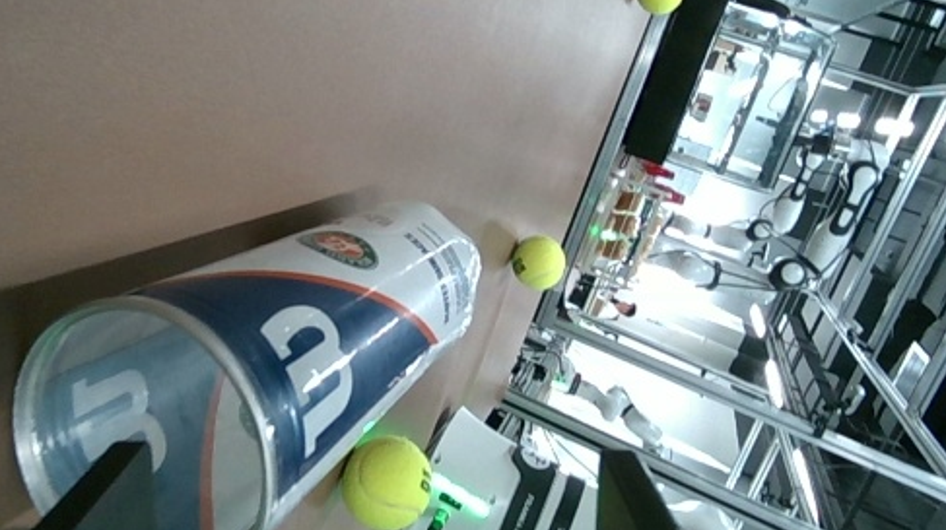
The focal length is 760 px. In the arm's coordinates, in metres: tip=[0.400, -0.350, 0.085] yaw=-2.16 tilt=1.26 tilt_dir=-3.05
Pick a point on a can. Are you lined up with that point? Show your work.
Can: pixel (251, 364)
Where the gripper would land if it went straight down: (73, 334)
Error right in the image ≈ 0.016 m
Error up in the image ≈ -0.005 m
Image right, in the arm's axes = (cos(yaw), sin(yaw)) = (cos(-2.16), sin(-2.16)) = (-0.556, -0.831)
Image up, in the arm's axes = (-sin(yaw), cos(yaw)) = (0.831, -0.556)
Move = error right × image right + error up × image up = 0.016 × (-0.556, -0.831) + (-0.005) × (0.831, -0.556) = (-0.013, -0.011) m
Target = tip + move = (0.400, -0.350) + (-0.013, -0.011) = (0.387, -0.361) m
Distance to move = √((-0.013)² + (-0.011)²) = 0.017 m
Lined up (within 0.02 m)? 0.017 < 0.02, so yes
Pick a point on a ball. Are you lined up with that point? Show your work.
Ball: pixel (385, 484)
Where the gripper would land if it went straight down: (73, 334)
Error right in the image ≈ 0.093 m
Error up in the image ≈ -0.372 m
Image right, in the arm's axes = (cos(yaw), sin(yaw)) = (cos(-2.16), sin(-2.16)) = (-0.556, -0.831)
Image up, in the arm's axes = (-sin(yaw), cos(yaw)) = (0.831, -0.556)
Move = error right × image right + error up × image up = 0.093 × (-0.556, -0.831) + (-0.372) × (0.831, -0.556) = (-0.361, 0.130) m
Target = tip + move = (0.400, -0.350) + (-0.361, 0.130) = (0.039, -0.220) m
Distance to move = √((-0.361)² + 0.130²) = 0.384 m
Lined up (within 0.02 m)? 0.384 ≥ 0.02, so no
